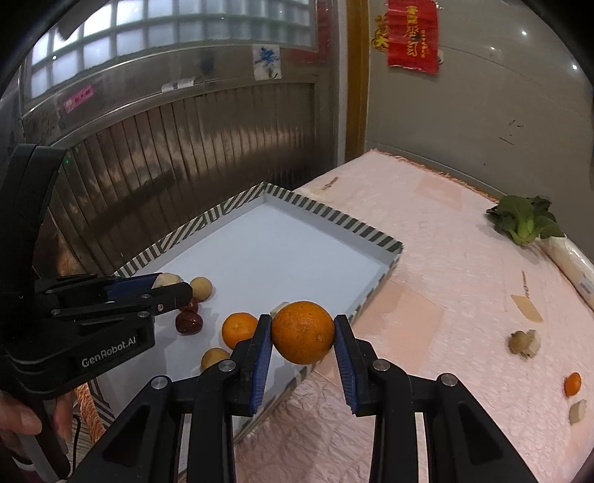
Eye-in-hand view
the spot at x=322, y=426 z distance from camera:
141 millimeters
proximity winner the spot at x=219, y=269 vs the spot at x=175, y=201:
The spot at x=219, y=269
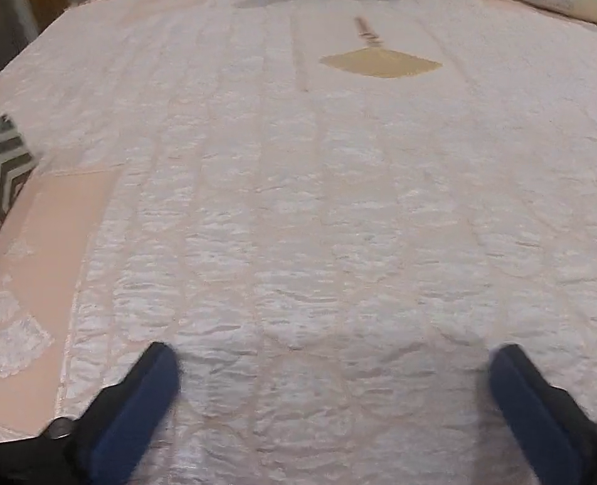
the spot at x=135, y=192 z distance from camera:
172 millimeters
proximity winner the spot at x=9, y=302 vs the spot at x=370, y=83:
The spot at x=9, y=302
